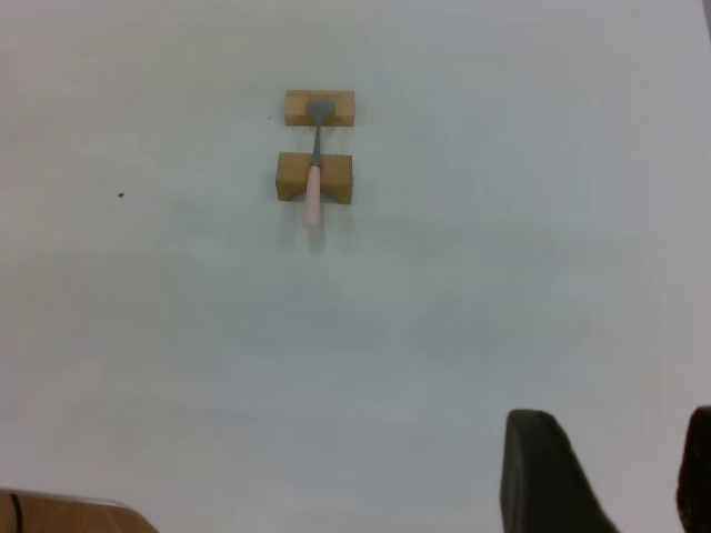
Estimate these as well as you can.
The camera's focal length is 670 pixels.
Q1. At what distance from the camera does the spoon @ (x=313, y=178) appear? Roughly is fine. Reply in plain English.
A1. The depth of the spoon @ (x=313, y=178) is 534 mm.

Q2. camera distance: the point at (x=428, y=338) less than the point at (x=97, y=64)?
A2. yes

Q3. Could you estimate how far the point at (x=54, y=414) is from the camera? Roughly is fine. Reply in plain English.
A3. Seen from the camera, the point at (x=54, y=414) lies at a depth of 476 mm.

